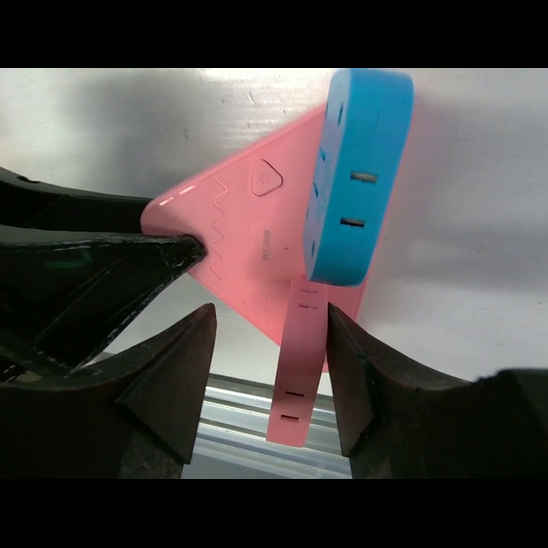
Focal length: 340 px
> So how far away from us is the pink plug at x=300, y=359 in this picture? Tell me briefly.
About 12 cm.
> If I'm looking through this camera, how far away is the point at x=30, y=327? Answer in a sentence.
I'd say 14 cm.
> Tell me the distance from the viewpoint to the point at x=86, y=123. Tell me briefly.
Around 21 cm.
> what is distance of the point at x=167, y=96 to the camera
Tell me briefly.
About 18 cm.
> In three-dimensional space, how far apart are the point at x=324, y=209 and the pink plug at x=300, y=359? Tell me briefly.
Around 6 cm, point to point.
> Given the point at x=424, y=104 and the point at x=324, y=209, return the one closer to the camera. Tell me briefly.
the point at x=324, y=209
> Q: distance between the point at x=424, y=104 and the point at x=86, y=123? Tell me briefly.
20 cm or so.
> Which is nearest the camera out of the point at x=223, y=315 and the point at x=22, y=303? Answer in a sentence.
The point at x=22, y=303 is closer.
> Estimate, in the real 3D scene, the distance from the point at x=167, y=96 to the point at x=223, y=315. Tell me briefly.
Somewhere around 14 cm.
